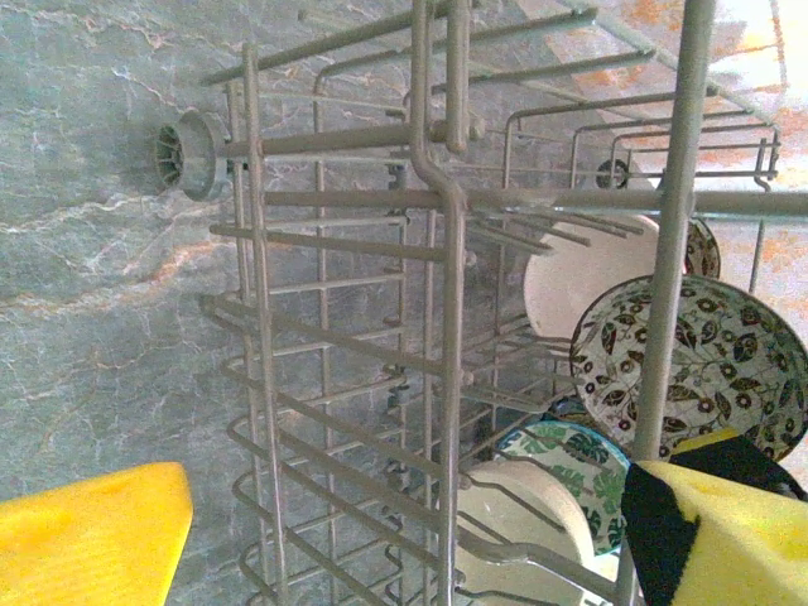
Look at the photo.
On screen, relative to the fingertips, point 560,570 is lower.
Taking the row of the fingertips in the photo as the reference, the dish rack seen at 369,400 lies above it.
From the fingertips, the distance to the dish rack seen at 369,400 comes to 247 millimeters.
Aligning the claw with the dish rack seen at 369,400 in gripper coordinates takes 24 millimeters left and 134 millimeters down.
